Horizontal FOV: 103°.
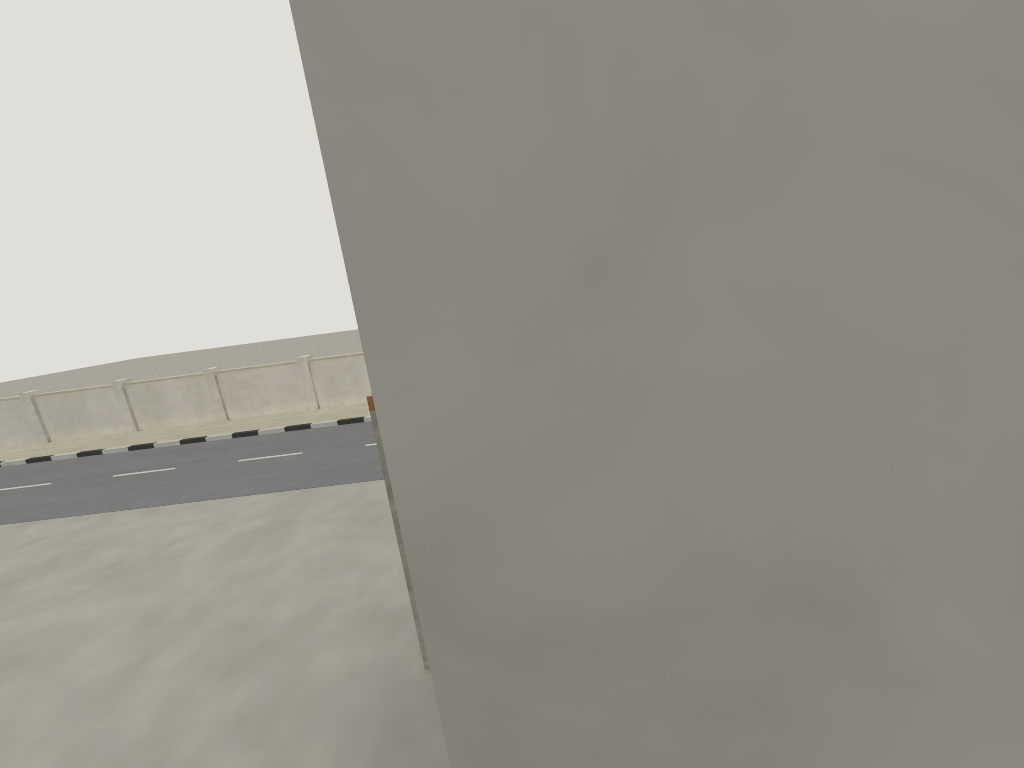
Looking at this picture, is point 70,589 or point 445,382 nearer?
point 445,382

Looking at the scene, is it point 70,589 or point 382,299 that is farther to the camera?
point 70,589

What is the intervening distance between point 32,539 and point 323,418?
777.6cm

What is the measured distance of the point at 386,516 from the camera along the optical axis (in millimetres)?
8075

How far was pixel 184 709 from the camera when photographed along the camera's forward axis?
4.497 m

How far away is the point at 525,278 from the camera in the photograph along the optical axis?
0.259 metres

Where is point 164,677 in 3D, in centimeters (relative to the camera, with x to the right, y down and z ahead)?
(-421.2, 355.7, 495.4)

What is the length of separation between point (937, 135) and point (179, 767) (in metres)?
6.295

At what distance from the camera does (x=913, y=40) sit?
0.755ft

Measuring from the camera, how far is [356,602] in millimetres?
5800

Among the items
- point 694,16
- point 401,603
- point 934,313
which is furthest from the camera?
point 401,603

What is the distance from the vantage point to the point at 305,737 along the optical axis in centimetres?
402.7

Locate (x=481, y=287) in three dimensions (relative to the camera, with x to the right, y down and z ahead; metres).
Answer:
(-0.019, -0.061, 0.260)

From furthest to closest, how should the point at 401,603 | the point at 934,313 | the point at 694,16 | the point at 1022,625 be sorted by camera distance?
the point at 401,603, the point at 1022,625, the point at 934,313, the point at 694,16

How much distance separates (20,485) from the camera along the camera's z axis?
42.486 feet

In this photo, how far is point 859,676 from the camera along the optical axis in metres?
0.328

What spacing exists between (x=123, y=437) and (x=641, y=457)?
23346 millimetres

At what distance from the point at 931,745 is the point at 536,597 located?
0.364 m

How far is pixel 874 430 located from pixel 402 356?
0.326m

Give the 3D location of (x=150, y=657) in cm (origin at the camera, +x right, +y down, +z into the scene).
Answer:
(-468.1, 354.2, 529.3)

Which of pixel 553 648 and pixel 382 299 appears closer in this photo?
pixel 382 299

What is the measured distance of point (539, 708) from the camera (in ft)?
1.099

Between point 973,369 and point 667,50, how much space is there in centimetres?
28.6
